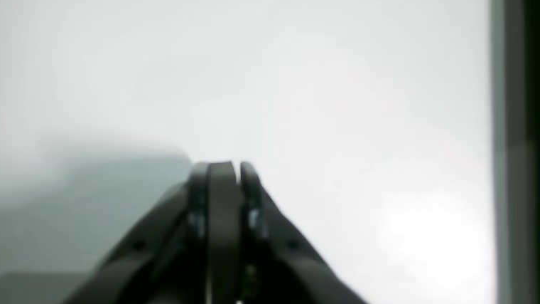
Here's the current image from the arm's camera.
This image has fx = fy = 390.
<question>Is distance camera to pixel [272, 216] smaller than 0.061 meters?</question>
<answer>No.</answer>
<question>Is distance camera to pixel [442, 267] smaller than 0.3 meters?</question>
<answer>Yes.</answer>
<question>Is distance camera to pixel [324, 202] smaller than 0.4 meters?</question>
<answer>Yes.</answer>
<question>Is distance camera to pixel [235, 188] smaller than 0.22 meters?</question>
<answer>Yes.</answer>
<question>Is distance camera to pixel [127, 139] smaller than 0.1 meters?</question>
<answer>No.</answer>
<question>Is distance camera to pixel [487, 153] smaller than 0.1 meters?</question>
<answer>No.</answer>
